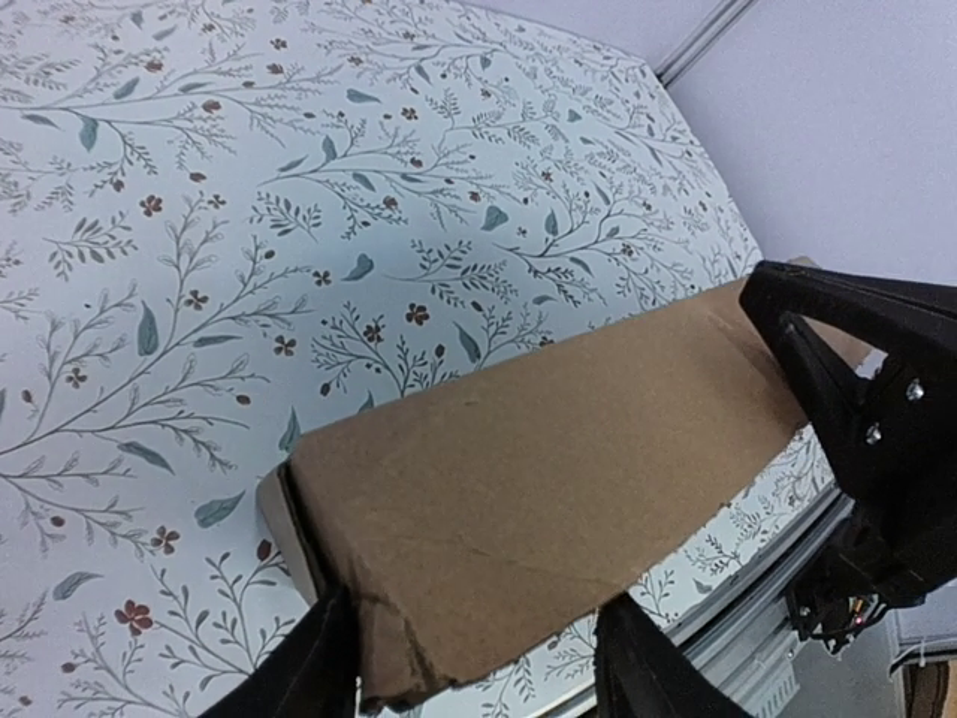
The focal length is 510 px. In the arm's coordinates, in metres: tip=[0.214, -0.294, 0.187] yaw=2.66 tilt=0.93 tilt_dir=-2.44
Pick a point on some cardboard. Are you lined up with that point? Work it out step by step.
Cardboard: pixel (483, 507)
Spot straight below the gripper: (475, 615)
Error right in the picture ≈ 0.001 m
Error up in the picture ≈ 0.022 m
Picture right, in the arm's axes = (cos(yaw), sin(yaw)) = (cos(2.66), sin(2.66)) = (-0.886, 0.463)
Picture up, in the arm's axes = (-sin(yaw), cos(yaw)) = (-0.463, -0.886)
Move = error right · picture right + error up · picture up = 0.001 · (-0.886, 0.463) + 0.022 · (-0.463, -0.886) = (-0.011, -0.019) m
Goal = tip + move = (0.214, -0.294) + (-0.011, -0.019) = (0.203, -0.313) m
Distance to move = √((-0.011)² + (-0.019)²) = 0.022 m
Lined up (within 0.02 m)? 0.022 ≥ 0.02, so no
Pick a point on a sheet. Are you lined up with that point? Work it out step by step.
Sheet: pixel (287, 216)
Spot straight below the gripper: (475, 615)
Error right in the picture ≈ -0.045 m
Error up in the picture ≈ 0.225 m
Picture right, in the arm's axes = (cos(yaw), sin(yaw)) = (cos(2.66), sin(2.66)) = (-0.886, 0.463)
Picture up, in the arm's axes = (-sin(yaw), cos(yaw)) = (-0.463, -0.886)
Move = error right · picture right + error up · picture up = -0.045 · (-0.886, 0.463) + 0.225 · (-0.463, -0.886) = (-0.064, -0.220) m
Goal = tip + move = (0.214, -0.294) + (-0.064, -0.220) = (0.150, -0.514) m
Distance to move = √((-0.064)² + (-0.220)²) = 0.229 m
Lined up (within 0.02 m)? 0.229 ≥ 0.02, so no
